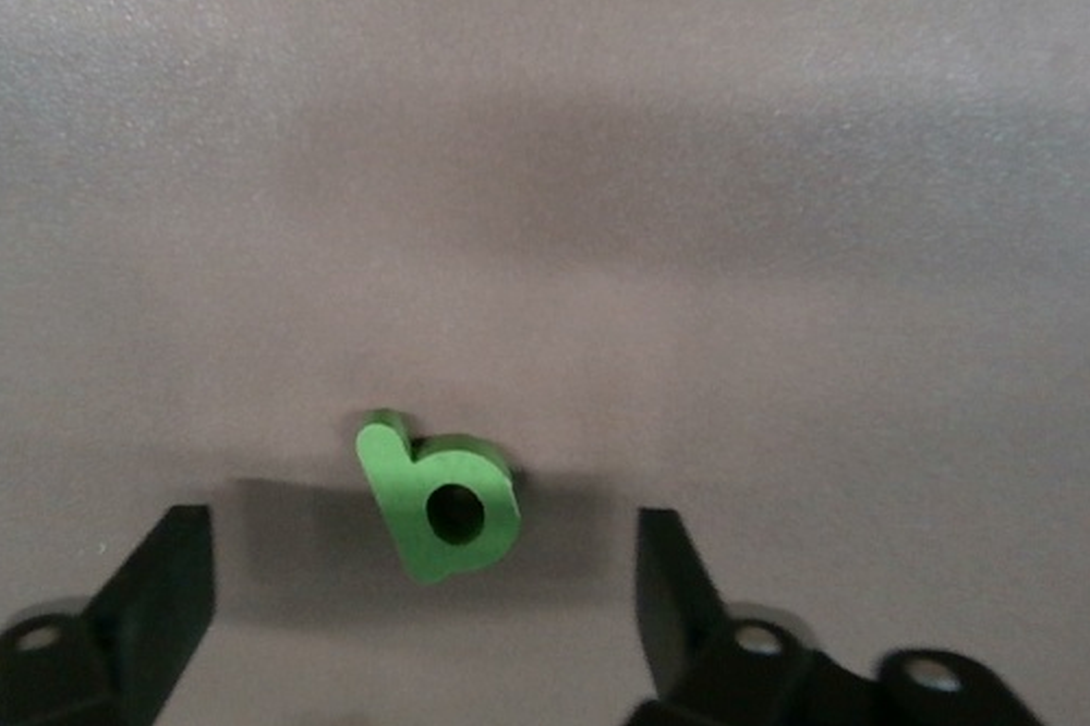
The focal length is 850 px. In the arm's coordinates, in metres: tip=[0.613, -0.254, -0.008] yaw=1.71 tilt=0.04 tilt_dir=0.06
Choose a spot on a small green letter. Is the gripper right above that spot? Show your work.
Small green letter: pixel (439, 500)
Spot straight below the gripper: (422, 566)
Offset right in the picture ≈ 0.004 m
Offset up in the picture ≈ 0.015 m
Picture right, in the arm's axes = (cos(yaw), sin(yaw)) = (cos(1.71), sin(1.71)) = (-0.139, 0.990)
Picture up, in the arm's axes = (-sin(yaw), cos(yaw)) = (-0.990, -0.139)
Move = offset right × picture right + offset up × picture up = 0.004 × (-0.139, 0.990) + 0.015 × (-0.990, -0.139) = (-0.015, 0.002) m
New position = tip + move = (0.613, -0.254) + (-0.015, 0.002) = (0.598, -0.252) m
Length of the move = √((-0.015)² + 0.002²) = 0.015 m
Lined up (within 0.02 m)? 0.015 < 0.02, so yes
